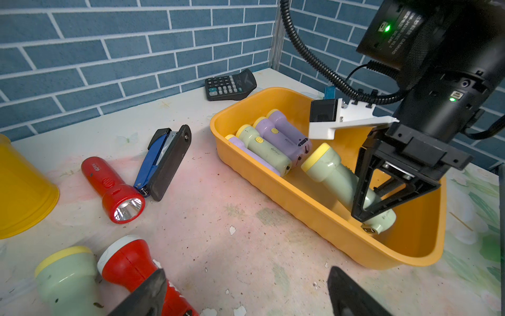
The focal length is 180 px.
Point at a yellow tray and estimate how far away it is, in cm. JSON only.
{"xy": [411, 244], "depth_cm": 23.1}
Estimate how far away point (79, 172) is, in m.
0.307
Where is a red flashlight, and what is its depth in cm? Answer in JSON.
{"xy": [123, 202], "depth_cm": 23.3}
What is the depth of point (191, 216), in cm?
27.3
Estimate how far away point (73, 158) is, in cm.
32.5
